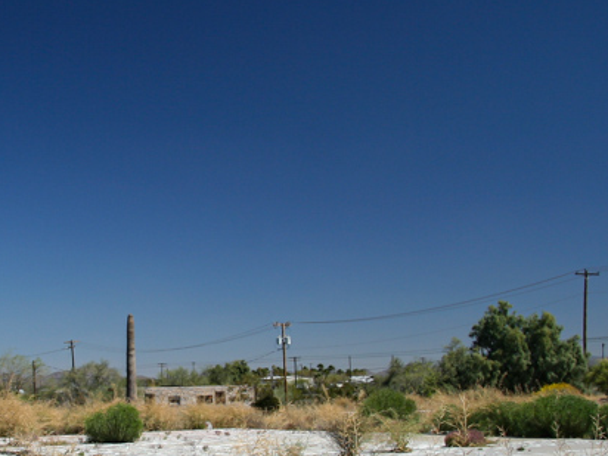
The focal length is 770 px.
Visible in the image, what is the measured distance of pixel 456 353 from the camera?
1895 inches

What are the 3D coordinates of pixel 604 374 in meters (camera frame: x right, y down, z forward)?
(15.76, 7.96, 43.52)

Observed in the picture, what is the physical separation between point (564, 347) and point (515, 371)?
3.45 metres

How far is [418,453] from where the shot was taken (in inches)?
481

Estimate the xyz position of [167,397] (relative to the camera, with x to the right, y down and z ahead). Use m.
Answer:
(-8.61, 10.75, 47.33)

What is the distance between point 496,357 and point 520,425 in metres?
33.1

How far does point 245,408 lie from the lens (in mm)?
24139

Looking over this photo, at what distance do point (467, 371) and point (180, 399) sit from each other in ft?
59.8

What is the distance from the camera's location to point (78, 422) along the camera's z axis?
20615mm

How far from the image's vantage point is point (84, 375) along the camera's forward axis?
39.0 metres

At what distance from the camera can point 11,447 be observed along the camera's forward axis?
13.1 metres

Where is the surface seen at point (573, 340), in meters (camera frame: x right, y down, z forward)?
(15.68, 6.82, 48.25)

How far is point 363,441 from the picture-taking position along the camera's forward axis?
42.4 feet

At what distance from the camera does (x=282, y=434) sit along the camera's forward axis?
17426mm

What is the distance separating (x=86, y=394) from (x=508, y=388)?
25.7 m

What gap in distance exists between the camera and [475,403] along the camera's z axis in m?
18.8
